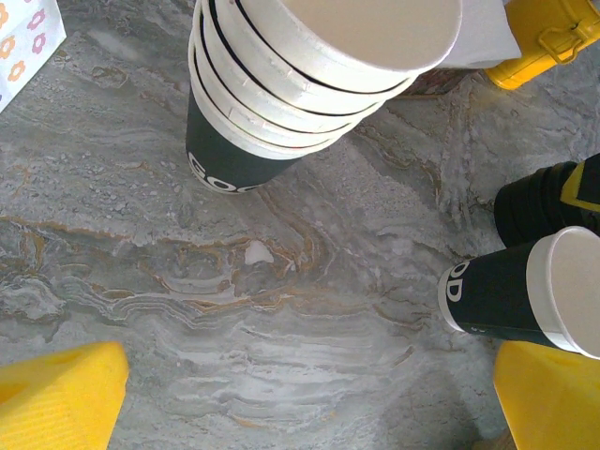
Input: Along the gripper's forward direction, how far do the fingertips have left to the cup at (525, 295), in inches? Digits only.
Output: 5.3
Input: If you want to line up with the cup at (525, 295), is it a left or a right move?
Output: right
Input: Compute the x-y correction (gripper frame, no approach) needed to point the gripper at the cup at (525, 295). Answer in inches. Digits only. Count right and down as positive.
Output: (5.7, 3.0)
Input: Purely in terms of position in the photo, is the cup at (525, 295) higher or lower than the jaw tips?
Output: higher
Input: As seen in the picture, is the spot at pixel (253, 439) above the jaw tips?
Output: no
